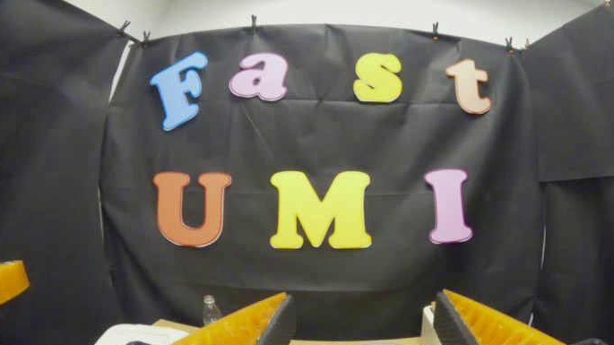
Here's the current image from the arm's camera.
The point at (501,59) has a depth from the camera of 1128 millimetres.
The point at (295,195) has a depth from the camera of 1045 millimetres.
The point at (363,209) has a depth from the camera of 1024 millimetres.
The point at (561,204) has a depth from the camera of 796 millimetres.
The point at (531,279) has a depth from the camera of 858 millimetres.
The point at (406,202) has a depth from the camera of 1011 millimetres.
